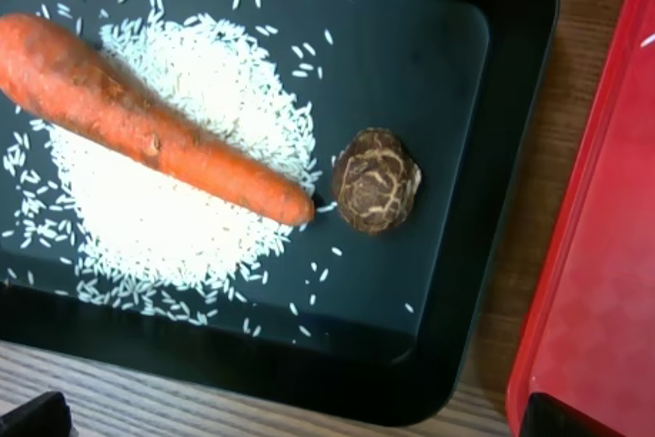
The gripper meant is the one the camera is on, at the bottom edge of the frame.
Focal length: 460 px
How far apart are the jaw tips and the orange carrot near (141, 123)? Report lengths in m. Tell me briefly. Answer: That's about 0.137 meters.
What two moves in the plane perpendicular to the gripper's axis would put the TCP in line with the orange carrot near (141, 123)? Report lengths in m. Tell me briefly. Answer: Shift 0.062 meters to the left and 0.038 meters up.
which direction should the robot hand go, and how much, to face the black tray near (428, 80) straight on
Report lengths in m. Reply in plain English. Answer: 0.056 meters to the right and 0.051 meters up to line up with the black tray near (428, 80).
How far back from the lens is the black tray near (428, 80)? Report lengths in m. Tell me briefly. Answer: Approximately 0.199 meters.
